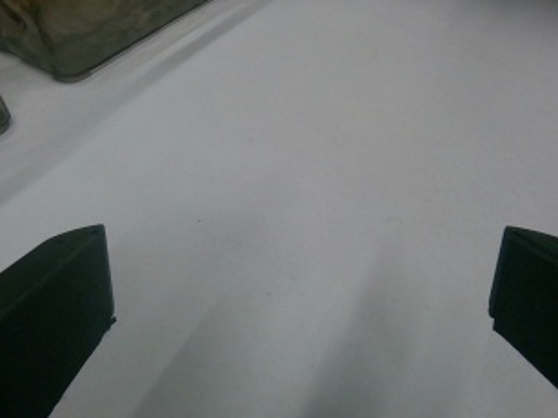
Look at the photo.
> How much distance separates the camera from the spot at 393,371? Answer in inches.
Approx. 4.9 in
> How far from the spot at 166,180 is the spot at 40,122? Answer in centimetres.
Approx. 6.7 cm
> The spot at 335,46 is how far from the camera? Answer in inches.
Approx. 9.7 in
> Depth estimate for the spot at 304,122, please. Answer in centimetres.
Approx. 19.5 cm
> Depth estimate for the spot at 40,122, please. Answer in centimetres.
Approx. 17.2 cm
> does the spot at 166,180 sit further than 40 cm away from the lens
No
